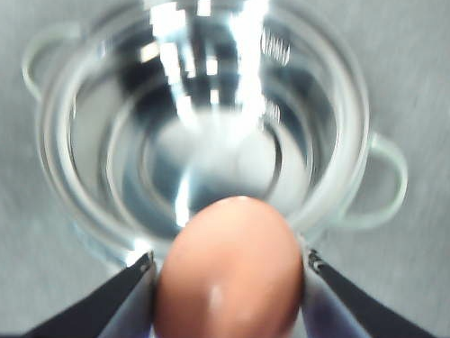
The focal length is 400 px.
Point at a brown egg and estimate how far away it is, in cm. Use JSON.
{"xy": [228, 294], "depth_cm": 10.2}
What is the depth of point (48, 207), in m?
0.41
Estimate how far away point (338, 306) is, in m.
0.10
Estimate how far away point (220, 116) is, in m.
0.41
